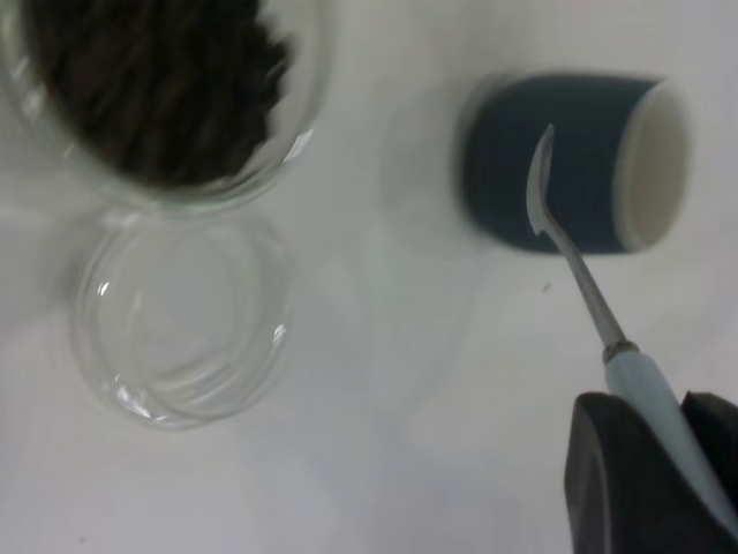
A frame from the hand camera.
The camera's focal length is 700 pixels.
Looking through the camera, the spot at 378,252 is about 34.9 cm away.
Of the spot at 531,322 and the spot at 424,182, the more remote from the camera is the spot at 531,322.
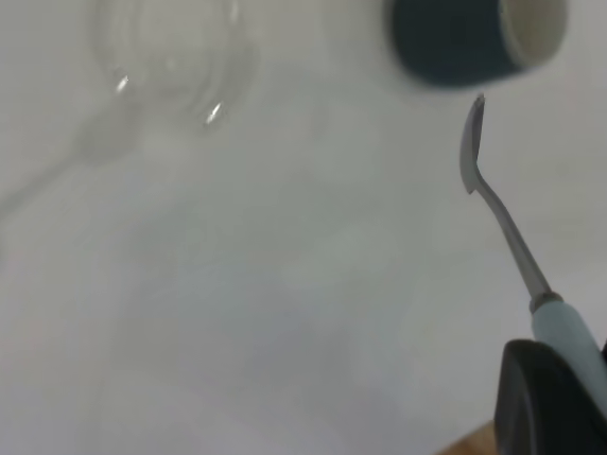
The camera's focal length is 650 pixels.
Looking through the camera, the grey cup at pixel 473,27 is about 39.3 cm away.
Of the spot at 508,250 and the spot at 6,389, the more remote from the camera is the spot at 508,250.
